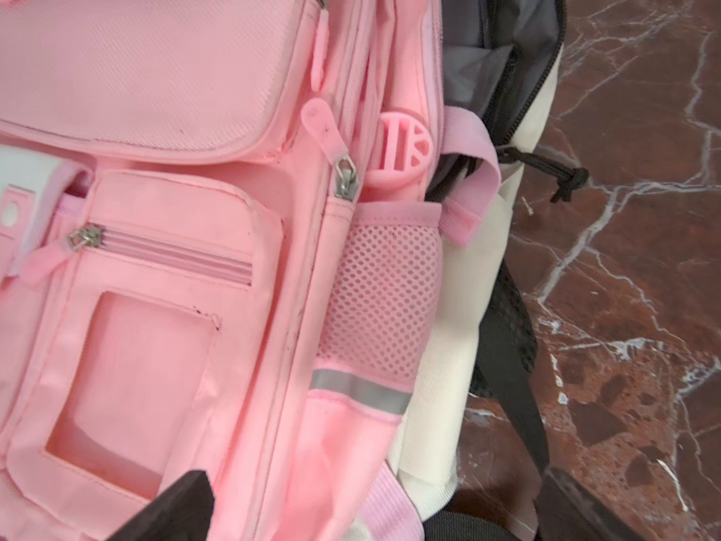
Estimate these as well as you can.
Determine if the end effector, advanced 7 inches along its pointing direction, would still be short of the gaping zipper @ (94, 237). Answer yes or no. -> No
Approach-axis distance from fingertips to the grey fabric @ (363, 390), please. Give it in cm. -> 5.3 centimeters
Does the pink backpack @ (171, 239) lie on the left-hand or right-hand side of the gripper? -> Left
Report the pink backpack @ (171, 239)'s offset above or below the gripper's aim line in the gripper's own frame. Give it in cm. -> 4.1 centimeters up
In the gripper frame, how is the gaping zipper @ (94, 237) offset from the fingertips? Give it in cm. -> 13.4 centimeters to the left; 3.9 centimeters up; 9.3 centimeters forward
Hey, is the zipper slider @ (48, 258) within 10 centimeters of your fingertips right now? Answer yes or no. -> No
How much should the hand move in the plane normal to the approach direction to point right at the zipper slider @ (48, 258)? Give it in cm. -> 15.7 centimeters to the left; 3.1 centimeters up
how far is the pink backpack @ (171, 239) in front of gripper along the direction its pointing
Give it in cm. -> 8.5 centimeters
